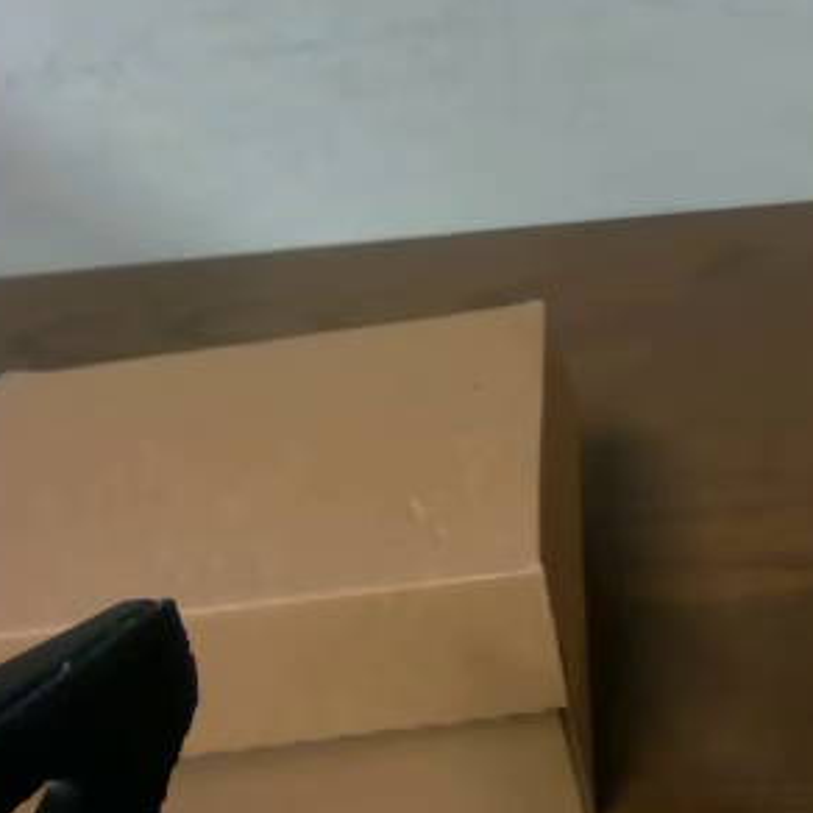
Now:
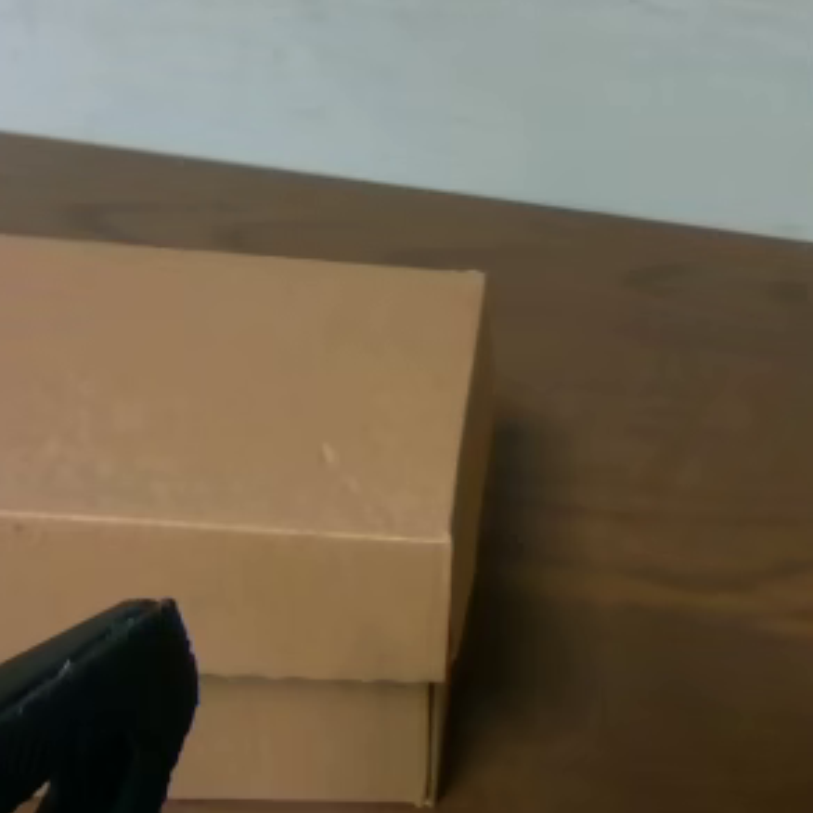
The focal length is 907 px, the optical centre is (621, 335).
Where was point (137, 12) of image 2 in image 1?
[197, 129]
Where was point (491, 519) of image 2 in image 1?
[605, 537]
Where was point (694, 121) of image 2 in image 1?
[735, 102]
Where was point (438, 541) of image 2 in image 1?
[529, 571]
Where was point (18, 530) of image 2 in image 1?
hidden
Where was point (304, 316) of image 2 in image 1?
[378, 380]
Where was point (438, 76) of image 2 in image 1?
[479, 120]
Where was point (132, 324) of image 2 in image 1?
[224, 421]
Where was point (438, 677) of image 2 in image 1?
[563, 702]
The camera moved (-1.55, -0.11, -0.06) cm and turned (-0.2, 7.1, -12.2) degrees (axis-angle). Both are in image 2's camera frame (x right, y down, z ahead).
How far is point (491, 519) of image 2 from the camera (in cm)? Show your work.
Same point in image 1: (605, 537)
Lens distortion: small
Corrected for the turn = (605, 537) rotated by (0.2, -7.1, 12.2) degrees = (450, 516)
Disparity in x = 450 - 491 = -41 px
Pixels from centre = 450 - 621 = -171 px
Depth = (focal length * move right - pixels from centre * move ahead) / disparity = (907 * (-1.55) - (-171) * (-0.06)) / (-41) = (-1405.85 - 10.26) / (-41) = -1416.11 / (-41) = 34.5 cm
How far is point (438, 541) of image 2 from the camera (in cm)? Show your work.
Same point in image 1: (529, 571)
Lens distortion: small
Corrected for the turn = (529, 571) rotated by (0.2, -7.1, 12.2) degrees = (365, 536)
Disparity in x = 365 - 438 = -73 px
Pixels from centre = 365 - 621 = -256 px
Depth = (focal length * move right - pixels from centre * move ahead) / disparity = (907 * (-1.55) - (-256) * (-0.06)) / (-73) = (-1405.85 - 15.36) / (-73) = -1421.21 / (-73) = 19.5 cm
